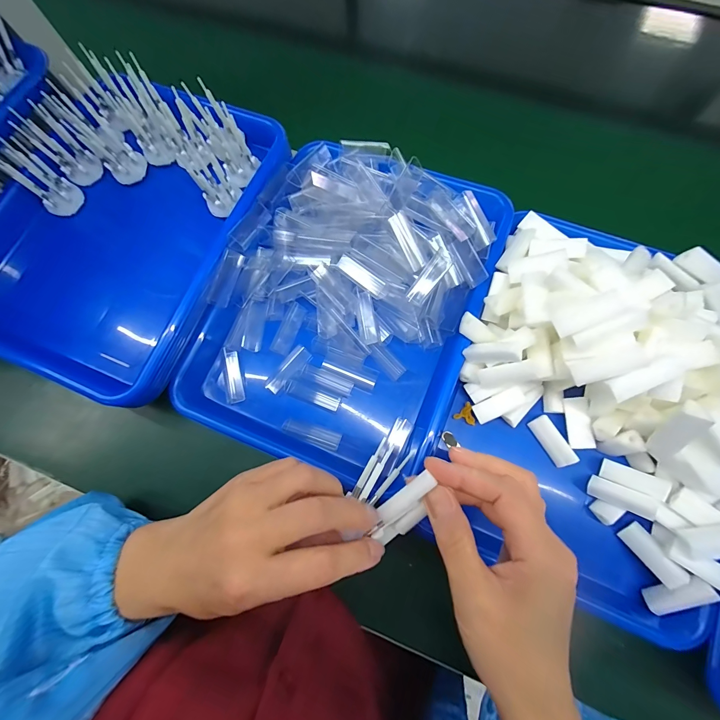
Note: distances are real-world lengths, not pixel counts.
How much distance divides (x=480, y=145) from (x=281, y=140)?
1.072 m

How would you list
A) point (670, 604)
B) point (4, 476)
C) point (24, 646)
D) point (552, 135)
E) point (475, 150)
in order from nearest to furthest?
point (24, 646), point (670, 604), point (4, 476), point (552, 135), point (475, 150)

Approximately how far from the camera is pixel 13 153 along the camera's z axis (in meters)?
0.312

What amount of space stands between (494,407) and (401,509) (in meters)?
0.141

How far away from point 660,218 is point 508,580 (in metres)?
1.078

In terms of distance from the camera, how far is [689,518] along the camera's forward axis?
0.850 feet

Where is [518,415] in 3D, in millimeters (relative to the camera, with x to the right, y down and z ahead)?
(149, 52, 306)

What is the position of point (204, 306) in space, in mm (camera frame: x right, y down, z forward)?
(-155, -53, 326)

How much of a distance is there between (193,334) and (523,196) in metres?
1.197

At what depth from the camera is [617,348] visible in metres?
0.232

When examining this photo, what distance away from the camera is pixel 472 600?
17.4cm

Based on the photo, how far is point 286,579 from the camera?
17.3cm

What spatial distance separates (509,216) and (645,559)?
327mm

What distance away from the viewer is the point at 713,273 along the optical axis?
302 millimetres

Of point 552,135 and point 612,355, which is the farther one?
point 552,135

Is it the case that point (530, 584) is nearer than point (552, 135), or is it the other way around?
point (530, 584)

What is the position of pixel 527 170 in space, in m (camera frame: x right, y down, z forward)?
(0.555, -0.629, 1.085)

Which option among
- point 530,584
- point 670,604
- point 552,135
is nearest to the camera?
point 530,584

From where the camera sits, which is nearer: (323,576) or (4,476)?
(323,576)

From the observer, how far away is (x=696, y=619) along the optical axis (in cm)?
25.0

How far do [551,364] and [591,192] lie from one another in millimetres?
1012

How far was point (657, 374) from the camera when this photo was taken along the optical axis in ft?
0.756

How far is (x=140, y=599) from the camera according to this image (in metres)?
0.200
